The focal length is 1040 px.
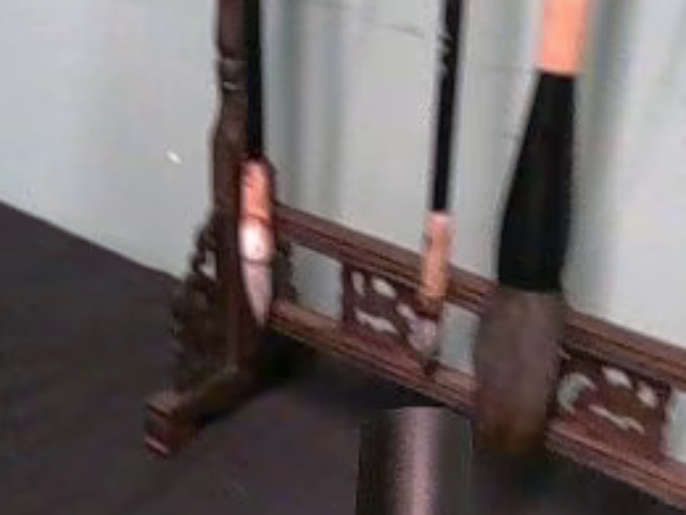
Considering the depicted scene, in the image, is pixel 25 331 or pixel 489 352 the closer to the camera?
pixel 489 352

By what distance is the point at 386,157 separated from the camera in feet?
1.530

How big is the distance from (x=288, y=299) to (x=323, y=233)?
0.201 feet

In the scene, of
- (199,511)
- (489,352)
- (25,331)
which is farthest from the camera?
(25,331)

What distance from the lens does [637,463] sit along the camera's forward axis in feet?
1.200

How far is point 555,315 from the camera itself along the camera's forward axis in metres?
0.342

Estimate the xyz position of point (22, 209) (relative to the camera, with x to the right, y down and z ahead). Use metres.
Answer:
(-0.206, -0.031, 0.673)

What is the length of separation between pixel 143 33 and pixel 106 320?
15.2cm

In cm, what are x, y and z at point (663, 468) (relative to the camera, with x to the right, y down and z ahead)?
(11.2, 7.4, 36.1)

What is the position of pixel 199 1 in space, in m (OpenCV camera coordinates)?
(-0.070, -0.125, 0.510)

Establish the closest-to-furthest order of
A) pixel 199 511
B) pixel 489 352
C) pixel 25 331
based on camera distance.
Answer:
pixel 489 352, pixel 199 511, pixel 25 331

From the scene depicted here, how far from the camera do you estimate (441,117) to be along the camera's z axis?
0.349 meters

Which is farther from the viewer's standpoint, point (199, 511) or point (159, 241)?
point (159, 241)

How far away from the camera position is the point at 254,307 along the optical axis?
445 mm

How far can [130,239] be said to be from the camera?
0.614m

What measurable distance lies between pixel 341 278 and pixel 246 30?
10.6 cm

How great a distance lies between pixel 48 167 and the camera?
0.644 metres

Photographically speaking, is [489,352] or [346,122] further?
[346,122]

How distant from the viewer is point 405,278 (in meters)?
0.400

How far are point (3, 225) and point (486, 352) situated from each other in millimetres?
399

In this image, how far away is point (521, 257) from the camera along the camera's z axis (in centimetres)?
33.3

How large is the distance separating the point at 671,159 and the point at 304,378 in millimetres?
213

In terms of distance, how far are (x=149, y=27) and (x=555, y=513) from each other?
0.313m
